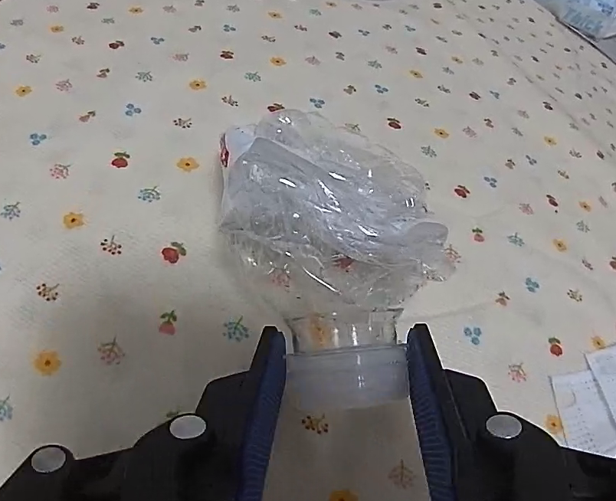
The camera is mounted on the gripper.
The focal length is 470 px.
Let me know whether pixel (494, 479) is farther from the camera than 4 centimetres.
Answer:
Yes
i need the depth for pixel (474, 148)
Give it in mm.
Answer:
Roughly 219 millimetres.
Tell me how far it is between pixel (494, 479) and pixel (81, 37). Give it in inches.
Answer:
I'd say 9.5 inches.
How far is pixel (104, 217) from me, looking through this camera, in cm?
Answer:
It's about 14.6 centimetres away.
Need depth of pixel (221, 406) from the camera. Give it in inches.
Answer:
Its depth is about 3.5 inches.
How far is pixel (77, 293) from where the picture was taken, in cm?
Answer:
Maybe 12.9 centimetres.
